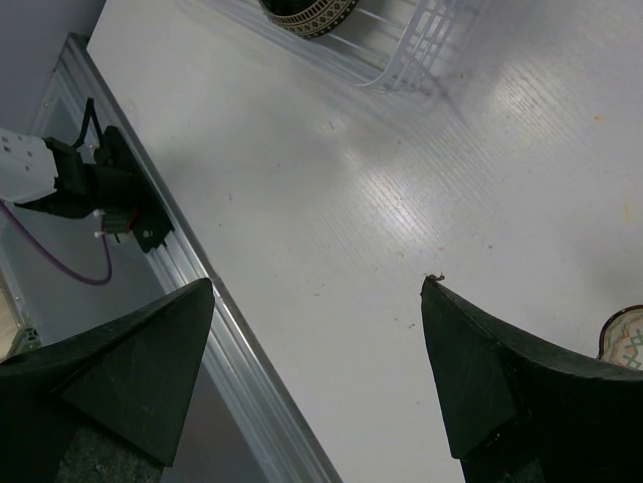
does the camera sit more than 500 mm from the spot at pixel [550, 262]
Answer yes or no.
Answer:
no
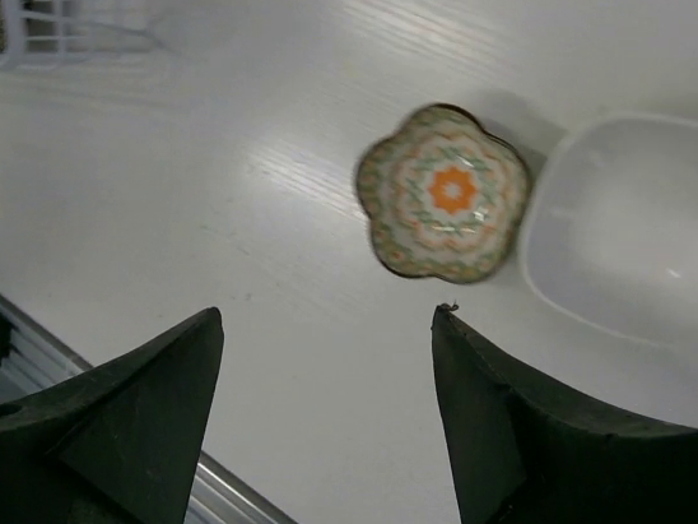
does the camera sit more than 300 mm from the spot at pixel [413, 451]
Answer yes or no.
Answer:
yes
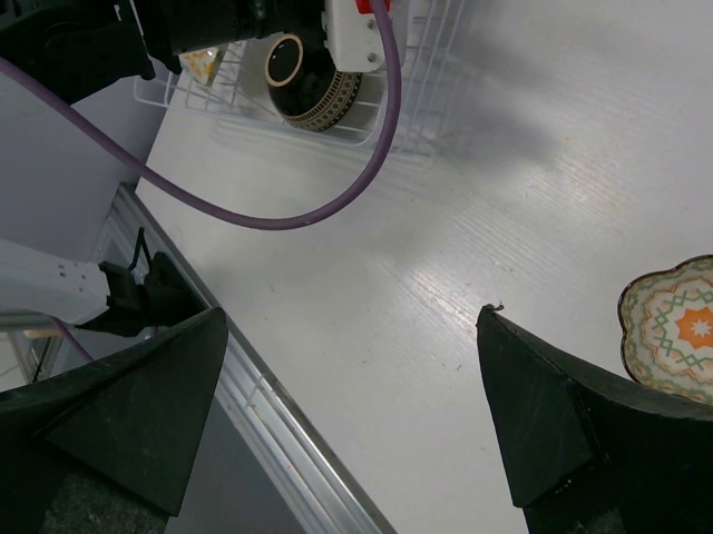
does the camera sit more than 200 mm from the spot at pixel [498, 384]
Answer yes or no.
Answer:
no
